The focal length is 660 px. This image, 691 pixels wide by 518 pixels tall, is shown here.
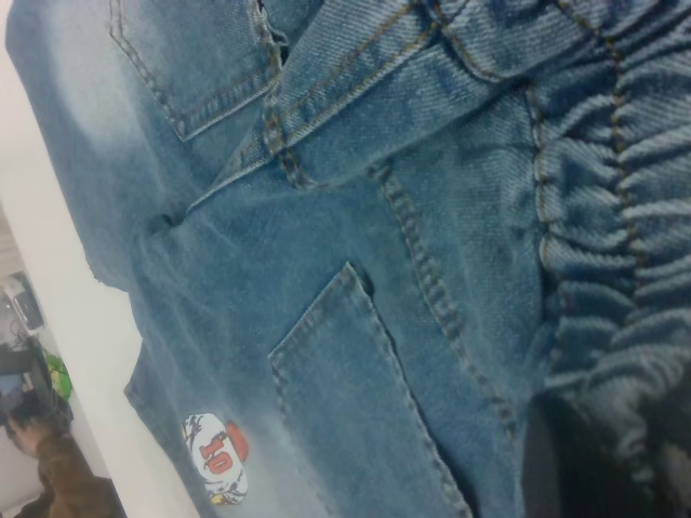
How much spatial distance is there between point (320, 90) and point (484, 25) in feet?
0.187

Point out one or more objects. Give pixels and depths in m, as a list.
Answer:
- person [49, 472]: 1.957 m

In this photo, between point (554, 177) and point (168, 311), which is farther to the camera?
point (168, 311)

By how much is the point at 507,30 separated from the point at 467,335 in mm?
92

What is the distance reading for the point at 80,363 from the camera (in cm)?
80.6

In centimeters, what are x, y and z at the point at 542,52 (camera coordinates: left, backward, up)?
(-4.5, -15.1, 4.7)

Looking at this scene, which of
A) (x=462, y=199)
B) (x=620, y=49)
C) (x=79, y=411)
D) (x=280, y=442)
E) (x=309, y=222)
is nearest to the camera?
(x=620, y=49)

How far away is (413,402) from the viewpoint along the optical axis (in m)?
0.237

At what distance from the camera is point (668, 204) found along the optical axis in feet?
0.473

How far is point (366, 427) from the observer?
270 millimetres

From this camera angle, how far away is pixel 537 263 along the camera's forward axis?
0.569 ft

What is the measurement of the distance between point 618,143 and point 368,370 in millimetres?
136

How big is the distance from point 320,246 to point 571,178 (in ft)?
0.386

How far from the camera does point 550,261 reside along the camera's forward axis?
0.551 feet

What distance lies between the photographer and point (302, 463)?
329 mm

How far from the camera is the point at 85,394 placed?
84.4 cm

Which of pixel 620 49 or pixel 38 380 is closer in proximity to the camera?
pixel 620 49

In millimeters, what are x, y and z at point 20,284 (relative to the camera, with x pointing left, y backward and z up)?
(862, -1751, -69)
